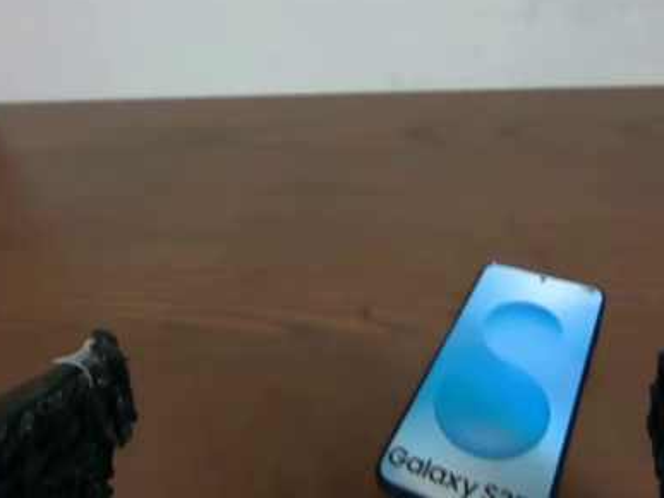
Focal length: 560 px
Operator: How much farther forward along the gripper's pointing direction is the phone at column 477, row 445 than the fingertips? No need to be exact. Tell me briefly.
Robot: Still 10 centimetres.
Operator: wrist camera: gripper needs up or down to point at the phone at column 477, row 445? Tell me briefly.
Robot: Down, in the camera frame.
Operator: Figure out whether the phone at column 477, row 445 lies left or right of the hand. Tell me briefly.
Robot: That's right.
